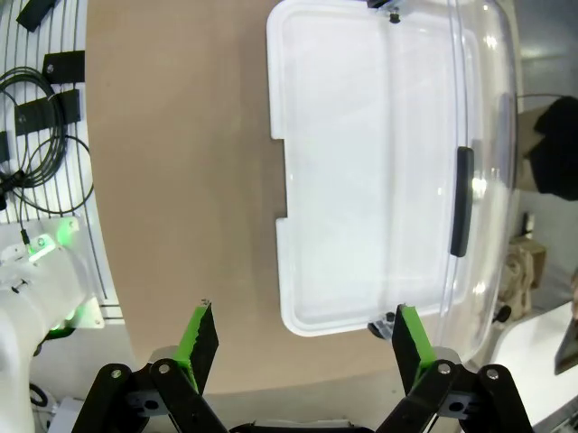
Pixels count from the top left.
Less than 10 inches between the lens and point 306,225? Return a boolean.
false

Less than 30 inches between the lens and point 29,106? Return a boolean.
true

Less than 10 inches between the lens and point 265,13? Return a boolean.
false

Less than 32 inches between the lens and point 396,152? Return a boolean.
true

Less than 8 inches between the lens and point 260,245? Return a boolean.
false

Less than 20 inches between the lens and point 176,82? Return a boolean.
true

